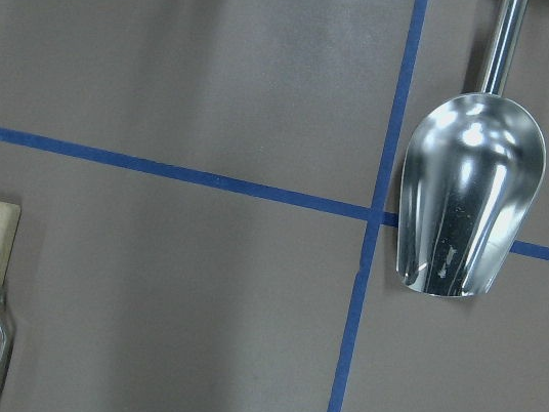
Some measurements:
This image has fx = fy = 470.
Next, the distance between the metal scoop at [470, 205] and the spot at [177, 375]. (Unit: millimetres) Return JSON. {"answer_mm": 245}
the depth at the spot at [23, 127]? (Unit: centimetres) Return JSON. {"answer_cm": 36.4}
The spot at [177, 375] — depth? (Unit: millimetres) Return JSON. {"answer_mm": 352}
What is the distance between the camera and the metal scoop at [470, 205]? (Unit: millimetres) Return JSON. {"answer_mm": 325}
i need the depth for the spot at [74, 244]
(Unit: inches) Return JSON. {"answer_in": 14.1}
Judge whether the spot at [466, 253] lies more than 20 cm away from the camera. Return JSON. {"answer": true}
